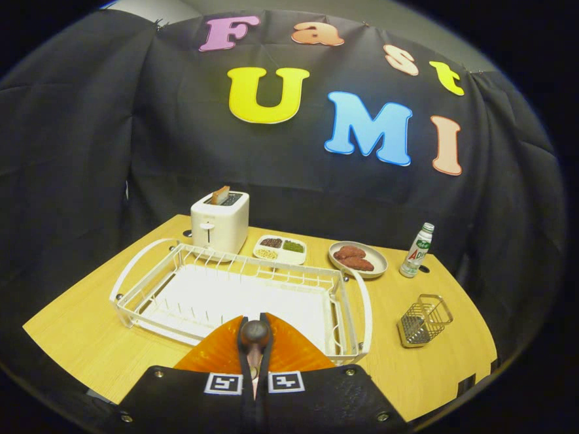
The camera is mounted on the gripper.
Looking at the spot at pixel column 200, row 308 and the spot at pixel column 169, row 144, what sits nearer the lens is the spot at pixel column 200, row 308.
Looking at the spot at pixel column 258, row 89 and the spot at pixel column 187, row 263, what sits nearer the lens is the spot at pixel column 187, row 263.
Looking at the spot at pixel column 408, row 286 and the spot at pixel column 307, row 304, what sits nearer the lens is the spot at pixel column 307, row 304.
The range from the camera to the spot at pixel column 170, row 361 is 21.4 cm.
